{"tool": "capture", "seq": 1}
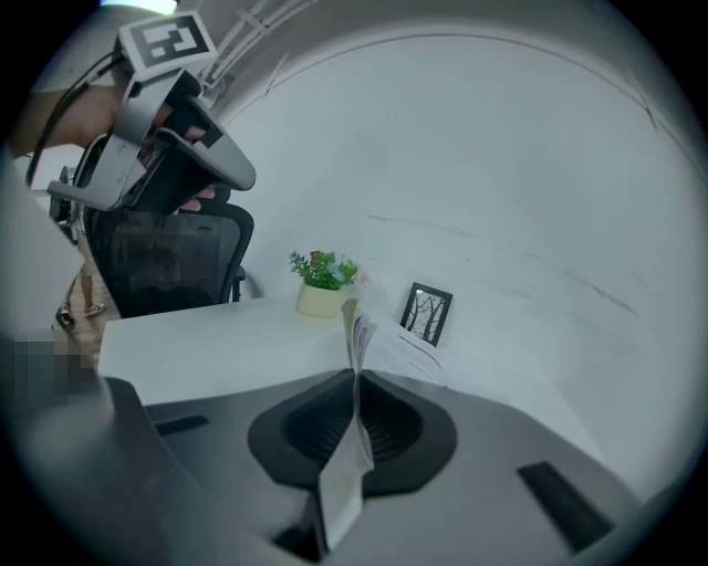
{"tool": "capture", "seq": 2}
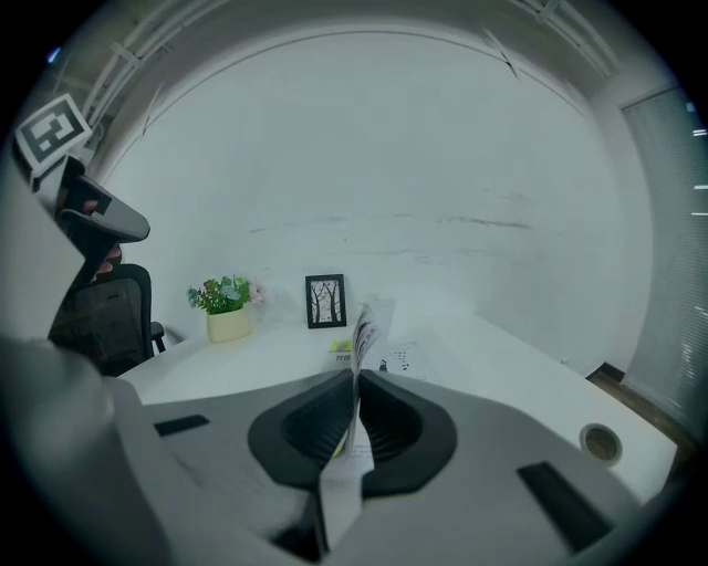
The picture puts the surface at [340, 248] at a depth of 19.2 inches.
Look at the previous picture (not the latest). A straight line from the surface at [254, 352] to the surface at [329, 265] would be 10.4 inches long.
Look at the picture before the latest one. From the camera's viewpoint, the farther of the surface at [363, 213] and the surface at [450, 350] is the surface at [363, 213].
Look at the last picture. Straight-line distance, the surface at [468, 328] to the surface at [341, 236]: 17.6 inches.
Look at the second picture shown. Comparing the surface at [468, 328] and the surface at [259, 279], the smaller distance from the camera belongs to the surface at [468, 328].
